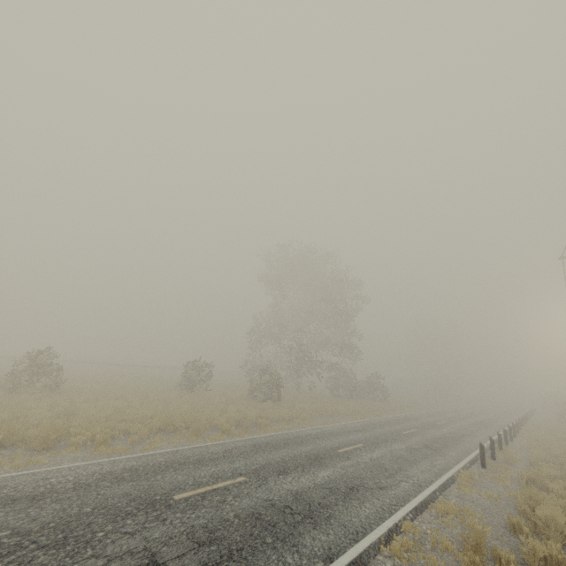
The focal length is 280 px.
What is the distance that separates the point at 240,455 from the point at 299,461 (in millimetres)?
2109

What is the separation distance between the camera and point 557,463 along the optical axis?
48.6 ft

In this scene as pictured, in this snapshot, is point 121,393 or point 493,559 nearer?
point 493,559

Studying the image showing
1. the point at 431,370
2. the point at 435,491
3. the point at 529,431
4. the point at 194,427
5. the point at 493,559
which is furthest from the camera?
the point at 431,370

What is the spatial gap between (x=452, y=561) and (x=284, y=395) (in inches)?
976

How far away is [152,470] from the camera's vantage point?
816cm

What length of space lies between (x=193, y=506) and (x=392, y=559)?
14.3 ft

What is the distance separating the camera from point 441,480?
10188 millimetres

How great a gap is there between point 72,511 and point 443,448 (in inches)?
623

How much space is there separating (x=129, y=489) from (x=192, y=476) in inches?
66.2

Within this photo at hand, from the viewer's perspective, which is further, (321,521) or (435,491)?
(435,491)

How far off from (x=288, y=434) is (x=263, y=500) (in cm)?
743

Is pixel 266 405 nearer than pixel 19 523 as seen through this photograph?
No

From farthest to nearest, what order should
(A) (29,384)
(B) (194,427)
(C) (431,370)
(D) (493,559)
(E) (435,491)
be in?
(C) (431,370), (A) (29,384), (B) (194,427), (E) (435,491), (D) (493,559)

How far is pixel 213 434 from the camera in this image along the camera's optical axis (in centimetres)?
1299

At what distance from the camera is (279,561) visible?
5.11 m

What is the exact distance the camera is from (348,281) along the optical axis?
31.5 metres

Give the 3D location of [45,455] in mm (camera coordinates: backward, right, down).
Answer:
(-9094, -7630, 5527)

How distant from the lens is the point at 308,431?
15.4 m

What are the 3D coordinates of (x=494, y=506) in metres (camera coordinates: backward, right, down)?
(-8.91, 6.67, 7.03)
